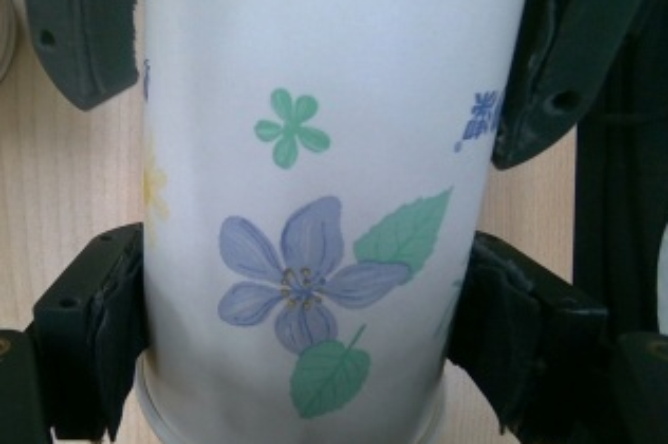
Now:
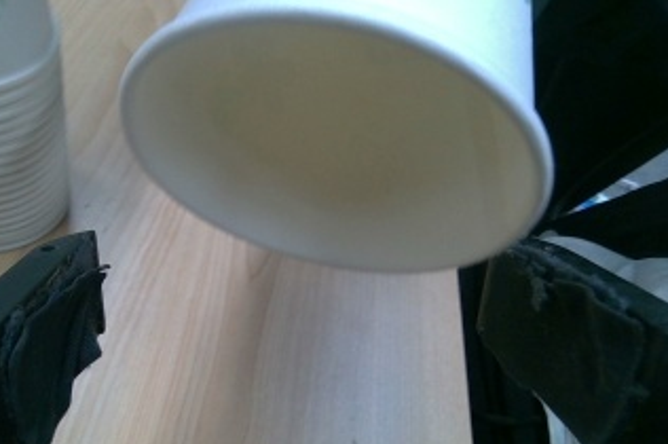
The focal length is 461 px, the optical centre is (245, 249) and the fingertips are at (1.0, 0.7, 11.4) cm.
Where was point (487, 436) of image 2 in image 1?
[599, 139]
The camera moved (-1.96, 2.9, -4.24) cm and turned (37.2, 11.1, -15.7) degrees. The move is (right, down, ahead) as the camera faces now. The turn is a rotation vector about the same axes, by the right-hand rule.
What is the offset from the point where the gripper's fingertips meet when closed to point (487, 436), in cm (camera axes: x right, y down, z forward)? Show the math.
Same point in image 1: (599, 139)
Lens distortion: small
Without the rotation = (599, 139) rotated by (-37.2, -11.1, 15.7) degrees = (480, 537)
Parallax in y = 537 - 436 = 101 px
Pixels from centre = 537 - 249 = 288 px
Depth = (focal length * move down - pixels from centre * move ahead) / parallax = (461 * 2.9 - 288 * (-4.24)) / 101 = (1336.9 - (-1221.12)) / 101 = 2558.02 / 101 = 25.3 cm
Right of the camera ≈ 13.4 cm
Down from the camera ≈ 10.4 cm
From the fingertips = (right, down, depth) - fingertips = (13.4, 10.4, 25.3) - (1.0, 0.7, 11.4) = (12.4, 9.7, 13.9) cm
Would closing now pinch that exact spot? no
